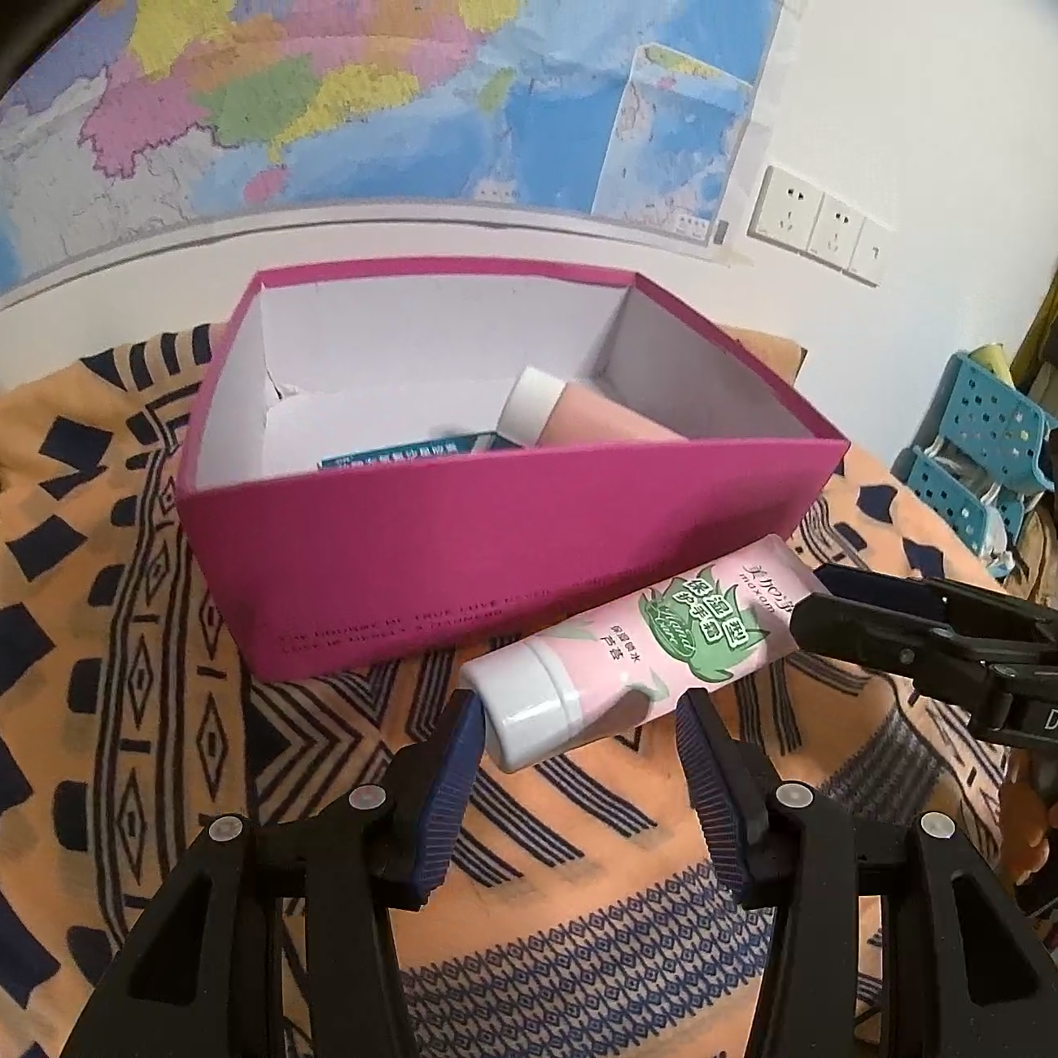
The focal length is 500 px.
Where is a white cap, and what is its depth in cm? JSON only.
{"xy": [528, 725], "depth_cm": 11.8}
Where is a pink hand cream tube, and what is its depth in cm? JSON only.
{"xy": [591, 677], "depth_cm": 12.8}
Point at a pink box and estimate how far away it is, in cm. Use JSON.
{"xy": [343, 567], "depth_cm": 15.3}
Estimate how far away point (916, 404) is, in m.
0.729
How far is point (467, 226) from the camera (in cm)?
33.0
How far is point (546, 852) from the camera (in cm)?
16.5
